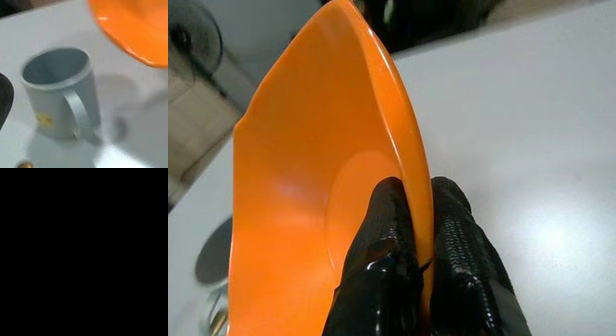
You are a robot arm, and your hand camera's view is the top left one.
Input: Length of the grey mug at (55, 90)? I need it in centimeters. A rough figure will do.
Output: around 11 cm
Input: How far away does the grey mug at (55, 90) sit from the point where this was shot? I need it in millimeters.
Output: around 269 mm
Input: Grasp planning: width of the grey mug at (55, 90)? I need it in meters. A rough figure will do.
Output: around 0.07 m
